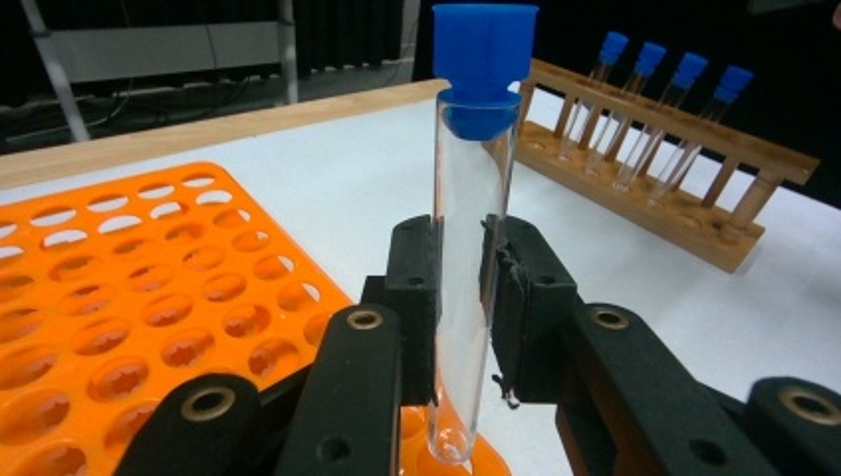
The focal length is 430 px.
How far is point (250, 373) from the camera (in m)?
0.151
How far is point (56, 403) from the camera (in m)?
0.139
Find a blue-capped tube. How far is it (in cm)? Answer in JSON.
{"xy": [693, 64], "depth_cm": 30.8}
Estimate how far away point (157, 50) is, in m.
1.446
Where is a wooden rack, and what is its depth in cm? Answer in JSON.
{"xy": [717, 233], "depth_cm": 33.3}
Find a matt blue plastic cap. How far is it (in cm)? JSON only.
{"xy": [482, 32], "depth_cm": 6.0}
